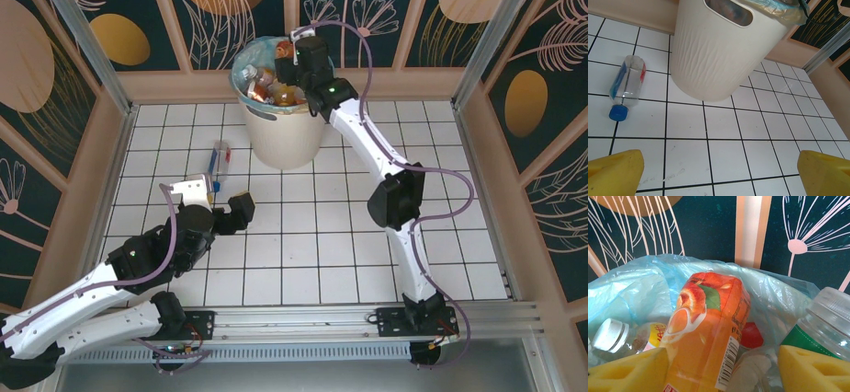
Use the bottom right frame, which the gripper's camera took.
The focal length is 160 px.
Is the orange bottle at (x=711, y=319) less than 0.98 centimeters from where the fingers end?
nope
